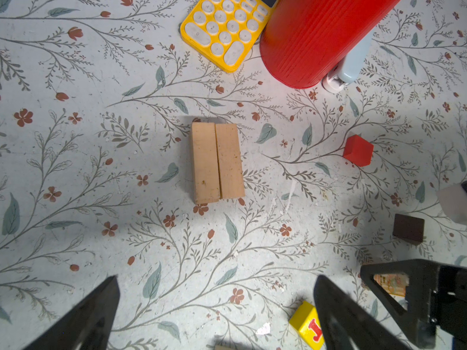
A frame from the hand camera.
how far is the yellow cube off the gripper line vertically in the hand cam
I need it in inches. Answer in JSON. Count up as positive. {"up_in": -5.1}
Find the gripper-frame vertical offset from the pointing axis to the ribbed red plastic pencil cup. I need it in inches. Answer in JSON. Use signs: + is up. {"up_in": 4.7}
Looking at the image, is the wooden block at column 232, row 188 situated on the gripper's left or right? Answer in JSON. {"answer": "right"}
In the left-right direction, how far is the ribbed red plastic pencil cup from the fingers in inches? Answer in JSON. Use signs: + is right. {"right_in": 4.1}
Is it a move to the right to line the TCP up with the yellow cube? Answer in JSON. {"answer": true}
